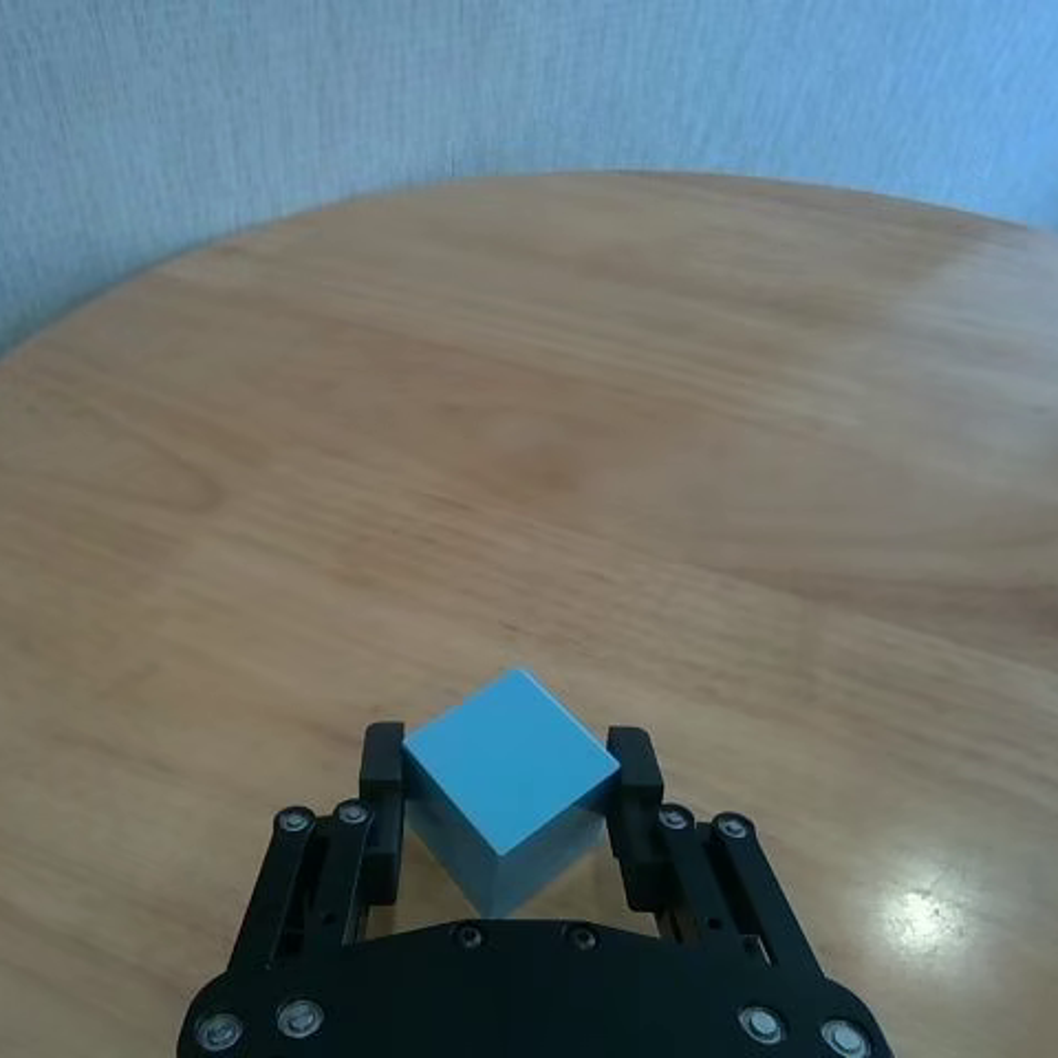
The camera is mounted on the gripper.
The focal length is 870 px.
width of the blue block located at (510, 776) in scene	4.0 centimetres
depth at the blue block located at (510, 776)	16.0 centimetres
